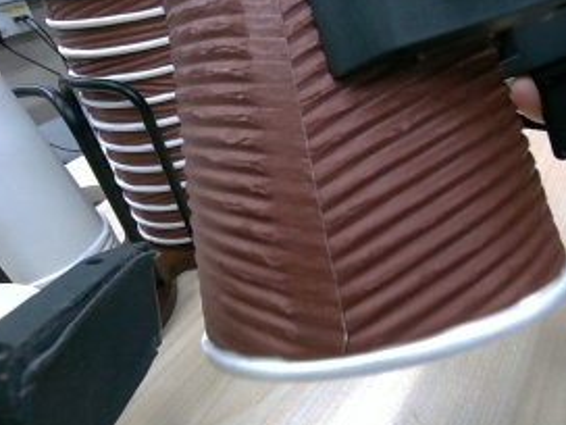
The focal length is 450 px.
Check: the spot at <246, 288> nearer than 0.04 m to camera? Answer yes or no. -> no
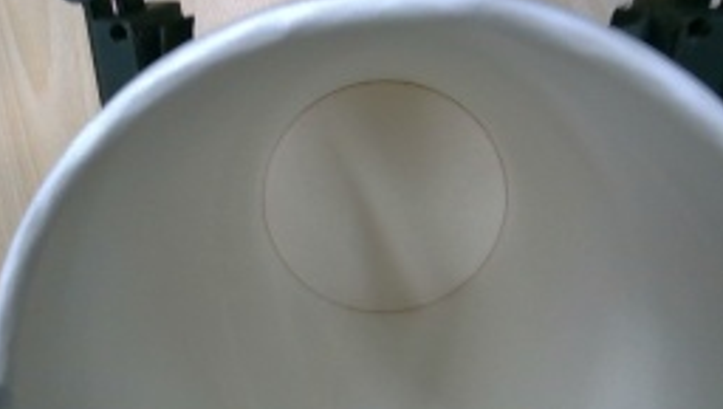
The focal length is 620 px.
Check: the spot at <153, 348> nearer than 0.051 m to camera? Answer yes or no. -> no
